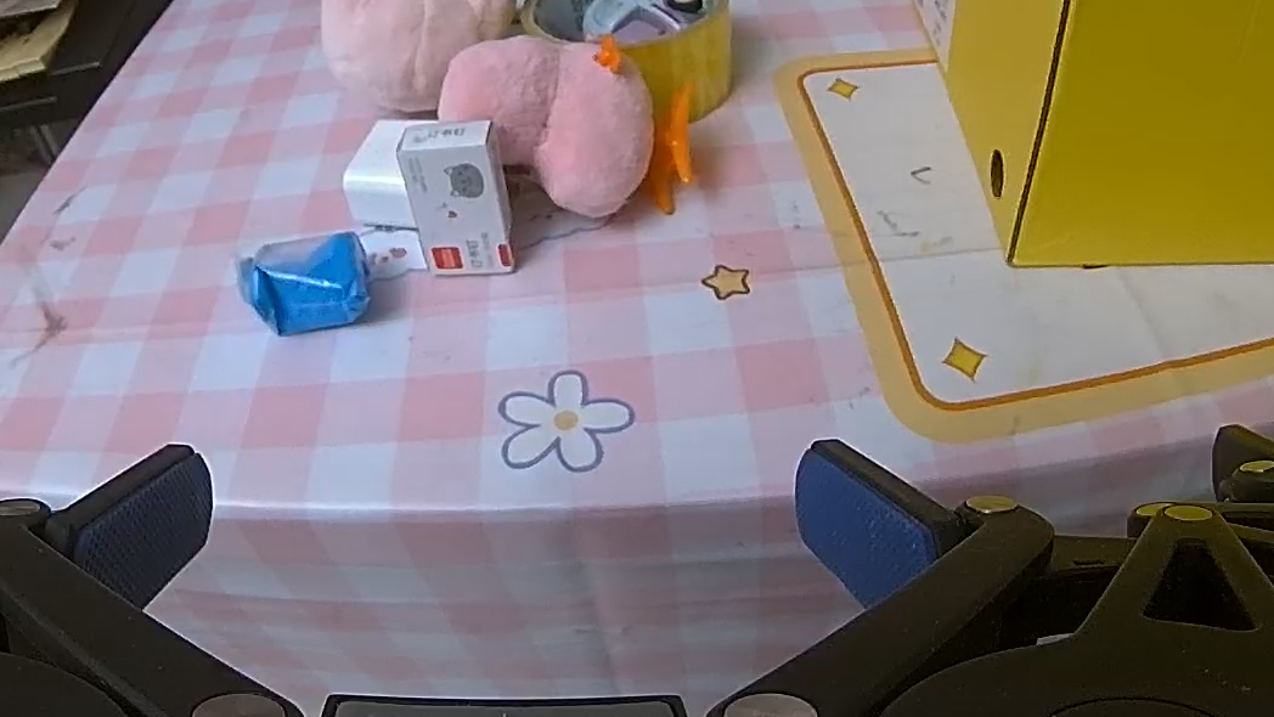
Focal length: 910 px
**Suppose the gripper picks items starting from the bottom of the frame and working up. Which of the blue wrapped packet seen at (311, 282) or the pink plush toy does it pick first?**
the blue wrapped packet

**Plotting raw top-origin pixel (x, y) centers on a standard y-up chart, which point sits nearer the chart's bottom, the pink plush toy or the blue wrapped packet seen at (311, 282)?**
the pink plush toy

